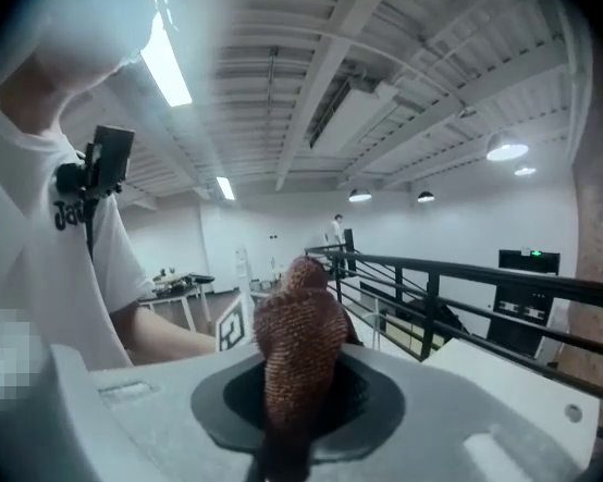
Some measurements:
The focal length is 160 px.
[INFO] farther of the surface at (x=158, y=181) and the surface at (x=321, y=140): surface at (x=158, y=181)
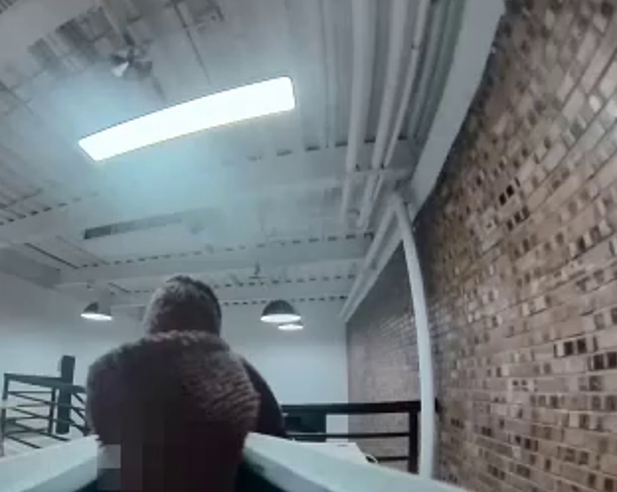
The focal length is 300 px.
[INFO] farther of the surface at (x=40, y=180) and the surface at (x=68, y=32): surface at (x=40, y=180)
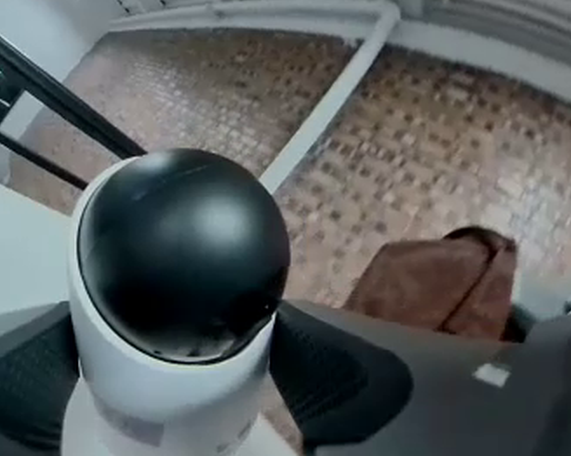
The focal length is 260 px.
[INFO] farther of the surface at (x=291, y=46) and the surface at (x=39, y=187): surface at (x=39, y=187)
